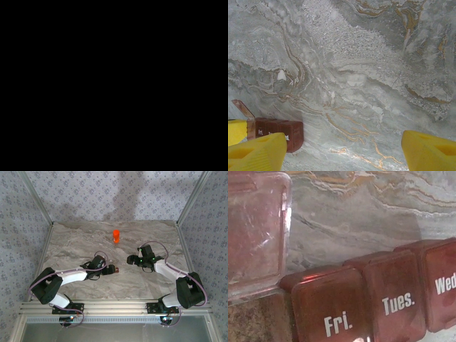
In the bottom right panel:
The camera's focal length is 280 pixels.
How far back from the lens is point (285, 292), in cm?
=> Approximately 9.6 cm.
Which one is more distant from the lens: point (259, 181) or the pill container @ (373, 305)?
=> Farther: the pill container @ (373, 305)
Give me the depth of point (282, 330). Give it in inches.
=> 3.7 in or so.
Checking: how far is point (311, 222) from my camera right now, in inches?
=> The camera is 4.7 in from point (311, 222).
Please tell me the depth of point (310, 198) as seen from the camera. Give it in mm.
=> I'd say 119 mm.
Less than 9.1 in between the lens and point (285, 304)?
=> Yes.
